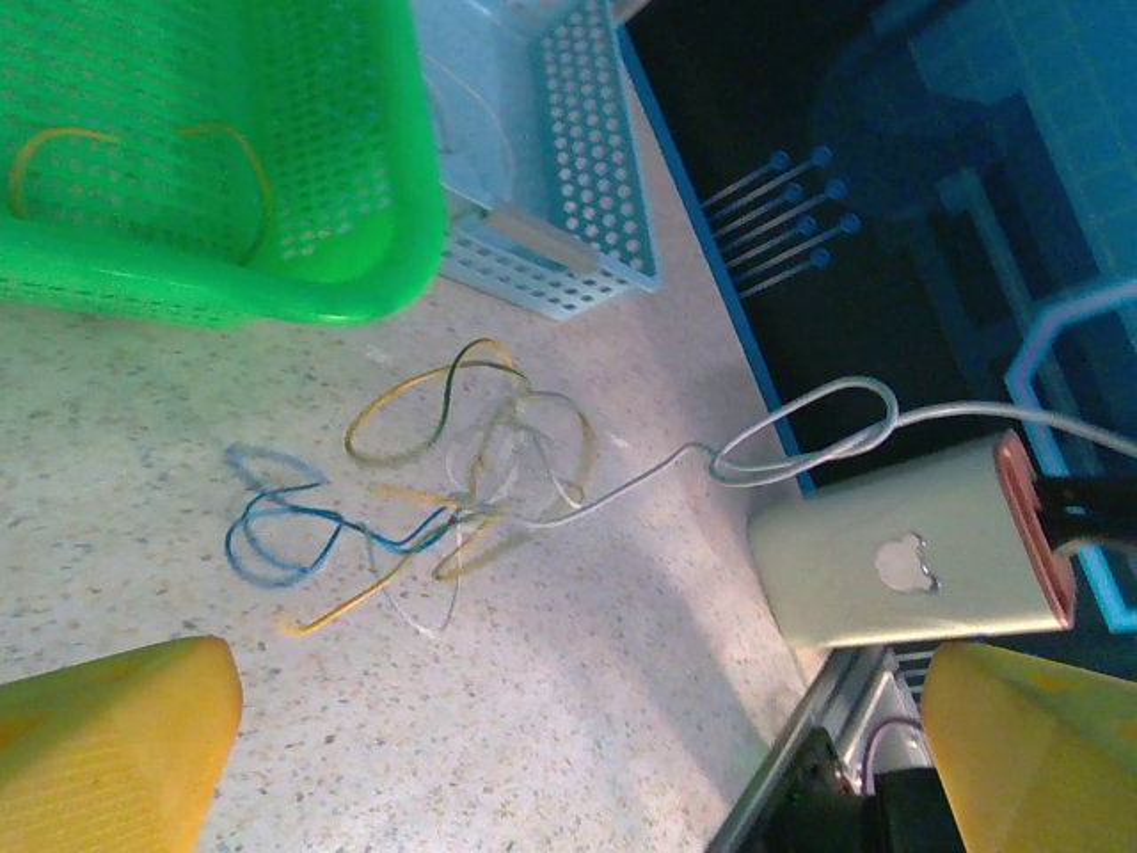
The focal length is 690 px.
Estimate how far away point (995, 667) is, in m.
0.08
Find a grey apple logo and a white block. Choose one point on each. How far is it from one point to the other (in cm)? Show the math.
Grey apple logo: at (906, 564), depth: about 51.0 cm
White block: at (834, 576), depth: about 54.7 cm
Offset across the image: about 4.4 cm
Depth offset = 54.7 - 51.0 = 3.7 cm
Straight-line distance = sqrt(offset across the image^2 + depth offset^2) = sqrt(4.4^2 + 3.7^2) = 5.7 cm
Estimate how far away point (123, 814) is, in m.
0.07
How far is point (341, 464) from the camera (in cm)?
32.8
